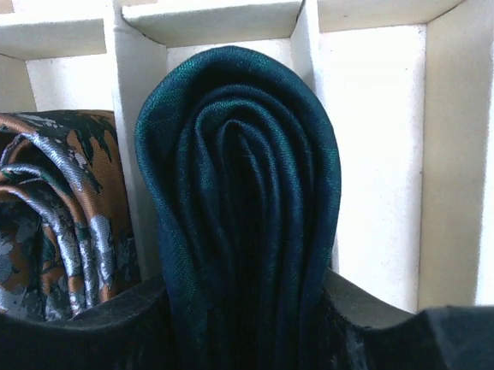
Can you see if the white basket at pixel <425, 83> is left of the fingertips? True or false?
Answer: false
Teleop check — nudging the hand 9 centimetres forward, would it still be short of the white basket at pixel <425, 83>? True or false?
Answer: false
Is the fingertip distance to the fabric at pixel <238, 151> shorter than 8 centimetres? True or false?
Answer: true
